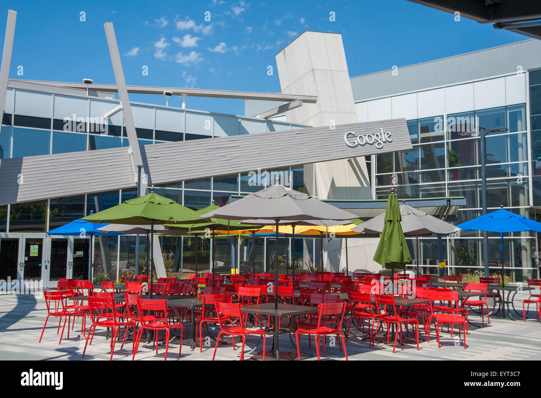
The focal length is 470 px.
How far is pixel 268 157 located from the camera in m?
20.5

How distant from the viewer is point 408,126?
1102 inches

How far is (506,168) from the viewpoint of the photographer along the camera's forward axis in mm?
24016

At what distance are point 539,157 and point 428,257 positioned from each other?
7.65 m

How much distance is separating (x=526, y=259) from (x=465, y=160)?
616 centimetres

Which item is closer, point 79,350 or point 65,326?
point 79,350

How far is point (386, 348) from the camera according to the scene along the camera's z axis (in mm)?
8492

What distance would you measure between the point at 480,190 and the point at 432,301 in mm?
17301

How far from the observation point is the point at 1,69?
14.3m

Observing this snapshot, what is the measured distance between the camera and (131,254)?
2023 centimetres

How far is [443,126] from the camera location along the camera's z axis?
26.7 metres

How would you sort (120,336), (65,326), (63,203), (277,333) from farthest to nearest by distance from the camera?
(63,203) > (65,326) > (120,336) > (277,333)

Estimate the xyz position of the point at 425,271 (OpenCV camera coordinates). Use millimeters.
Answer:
(8688, 4024, 26109)

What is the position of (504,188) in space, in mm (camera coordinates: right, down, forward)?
(11989, -554, 23922)

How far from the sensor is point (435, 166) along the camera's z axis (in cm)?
2684

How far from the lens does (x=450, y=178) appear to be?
26.1 meters

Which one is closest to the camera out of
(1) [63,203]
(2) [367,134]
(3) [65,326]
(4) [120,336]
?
(4) [120,336]

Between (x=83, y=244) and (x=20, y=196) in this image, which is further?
(x=83, y=244)

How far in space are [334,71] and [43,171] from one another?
16169 millimetres

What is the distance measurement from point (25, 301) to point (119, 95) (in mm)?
8219

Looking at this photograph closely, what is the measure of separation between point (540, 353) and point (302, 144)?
14.4 metres

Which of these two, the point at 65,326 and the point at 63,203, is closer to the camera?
the point at 65,326
